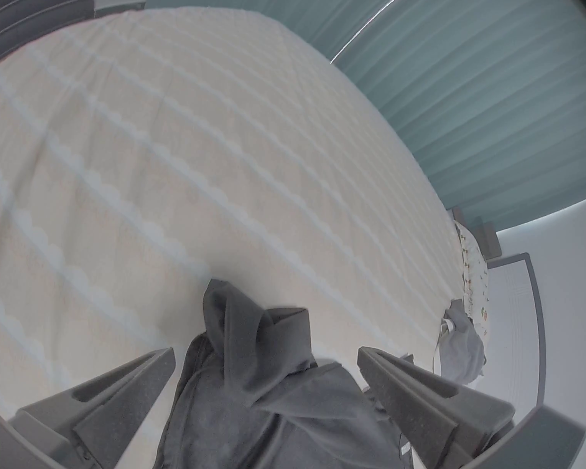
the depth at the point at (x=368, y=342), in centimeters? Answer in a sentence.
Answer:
The estimated depth of the point at (x=368, y=342) from the camera is 28.2 cm.
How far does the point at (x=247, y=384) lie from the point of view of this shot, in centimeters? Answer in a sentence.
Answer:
The camera sees the point at (x=247, y=384) at a depth of 13.2 cm.
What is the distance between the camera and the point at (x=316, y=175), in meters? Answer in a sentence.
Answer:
From where the picture was taken, the point at (x=316, y=175) is about 0.331 m away.
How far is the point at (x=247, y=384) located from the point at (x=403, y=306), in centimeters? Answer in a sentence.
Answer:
The direct distance between the point at (x=247, y=384) and the point at (x=403, y=306) works out to 36.9 cm.
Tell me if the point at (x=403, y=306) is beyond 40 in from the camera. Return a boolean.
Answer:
False
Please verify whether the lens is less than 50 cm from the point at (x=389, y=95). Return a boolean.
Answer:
False
